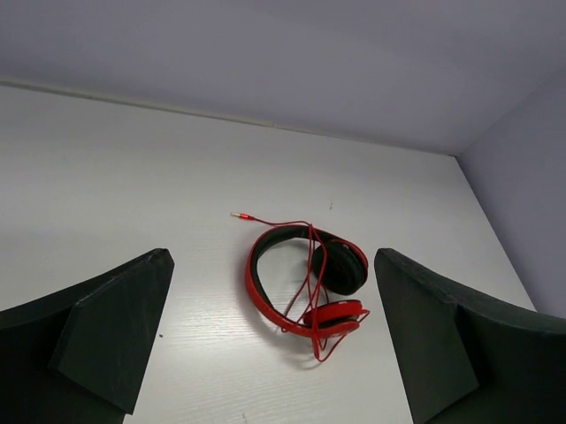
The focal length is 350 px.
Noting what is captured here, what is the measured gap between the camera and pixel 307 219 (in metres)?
0.624

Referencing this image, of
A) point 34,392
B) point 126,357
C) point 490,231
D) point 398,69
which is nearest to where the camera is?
point 34,392

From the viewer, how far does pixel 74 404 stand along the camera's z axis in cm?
8.4

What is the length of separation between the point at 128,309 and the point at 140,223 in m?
0.420

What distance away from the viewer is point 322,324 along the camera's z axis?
0.467m

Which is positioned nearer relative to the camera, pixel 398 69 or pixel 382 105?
pixel 398 69

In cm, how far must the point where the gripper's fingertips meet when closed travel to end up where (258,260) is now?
38.0

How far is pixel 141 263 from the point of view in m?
0.122

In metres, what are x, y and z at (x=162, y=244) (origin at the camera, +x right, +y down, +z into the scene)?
(-0.177, 0.039, 0.495)

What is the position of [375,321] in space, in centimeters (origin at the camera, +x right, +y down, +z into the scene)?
(14.7, 17.2, 56.4)

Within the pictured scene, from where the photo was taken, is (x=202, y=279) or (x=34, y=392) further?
(x=202, y=279)

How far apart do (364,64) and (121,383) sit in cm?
66.9

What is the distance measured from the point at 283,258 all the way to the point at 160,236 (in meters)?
0.192

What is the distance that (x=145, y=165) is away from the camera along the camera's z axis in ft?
1.816

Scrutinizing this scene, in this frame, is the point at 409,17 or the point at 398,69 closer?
the point at 409,17

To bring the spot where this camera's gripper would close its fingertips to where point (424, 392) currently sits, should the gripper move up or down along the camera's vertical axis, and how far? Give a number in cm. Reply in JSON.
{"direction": "down", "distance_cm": 3.5}

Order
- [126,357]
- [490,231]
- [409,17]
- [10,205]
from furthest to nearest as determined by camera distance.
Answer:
[490,231] > [409,17] > [10,205] > [126,357]

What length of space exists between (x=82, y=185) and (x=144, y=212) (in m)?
0.094

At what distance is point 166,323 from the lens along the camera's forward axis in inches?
17.37

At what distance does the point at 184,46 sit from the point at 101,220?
0.992ft

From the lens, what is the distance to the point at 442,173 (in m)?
0.877

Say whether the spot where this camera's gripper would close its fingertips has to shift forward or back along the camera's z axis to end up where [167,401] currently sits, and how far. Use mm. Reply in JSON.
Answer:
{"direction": "forward", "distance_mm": 247}

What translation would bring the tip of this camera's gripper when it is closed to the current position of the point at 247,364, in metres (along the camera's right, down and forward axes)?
(-0.045, 0.178, 0.304)

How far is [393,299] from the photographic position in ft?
0.416

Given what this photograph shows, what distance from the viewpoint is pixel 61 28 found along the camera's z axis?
1.610 ft

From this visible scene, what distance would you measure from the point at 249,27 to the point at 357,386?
22.43 inches

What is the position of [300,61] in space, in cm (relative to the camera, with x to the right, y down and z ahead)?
(2.6, -27.9, 61.7)
